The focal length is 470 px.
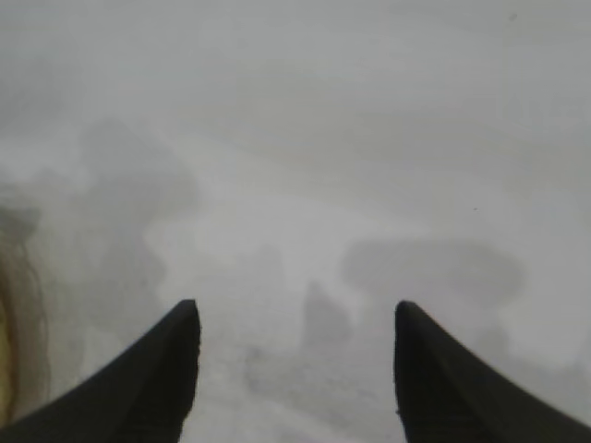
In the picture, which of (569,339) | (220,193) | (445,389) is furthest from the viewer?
(220,193)

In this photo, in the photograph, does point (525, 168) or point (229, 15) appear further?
point (229, 15)

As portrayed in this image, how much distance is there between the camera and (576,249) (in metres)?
0.22

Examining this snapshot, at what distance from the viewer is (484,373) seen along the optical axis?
8.7 cm

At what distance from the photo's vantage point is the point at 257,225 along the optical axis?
0.26m

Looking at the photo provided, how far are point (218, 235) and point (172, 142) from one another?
0.07 meters

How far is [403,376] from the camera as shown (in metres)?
0.11

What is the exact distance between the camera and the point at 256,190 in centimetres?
27.1

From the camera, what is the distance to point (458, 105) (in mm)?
251

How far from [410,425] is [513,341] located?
131 millimetres

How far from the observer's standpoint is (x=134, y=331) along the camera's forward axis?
0.27 meters

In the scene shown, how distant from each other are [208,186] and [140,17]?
0.14 m

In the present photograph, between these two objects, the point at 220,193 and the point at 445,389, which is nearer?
the point at 445,389

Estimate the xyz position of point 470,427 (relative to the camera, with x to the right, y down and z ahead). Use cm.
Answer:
(2.7, 3.4, 7.6)

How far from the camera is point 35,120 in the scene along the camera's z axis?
12.93 inches

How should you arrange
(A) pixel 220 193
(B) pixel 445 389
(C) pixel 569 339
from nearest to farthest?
(B) pixel 445 389
(C) pixel 569 339
(A) pixel 220 193

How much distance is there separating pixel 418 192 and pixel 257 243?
91 mm

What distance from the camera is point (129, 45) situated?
1.058 feet

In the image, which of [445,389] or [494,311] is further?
[494,311]

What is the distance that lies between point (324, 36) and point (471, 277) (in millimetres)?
161

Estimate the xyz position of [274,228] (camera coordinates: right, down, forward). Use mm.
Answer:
(-13, 9, 261)

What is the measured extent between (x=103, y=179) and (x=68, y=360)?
110mm

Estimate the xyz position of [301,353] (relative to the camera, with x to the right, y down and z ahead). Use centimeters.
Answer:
(0.2, 7.2, 24.0)
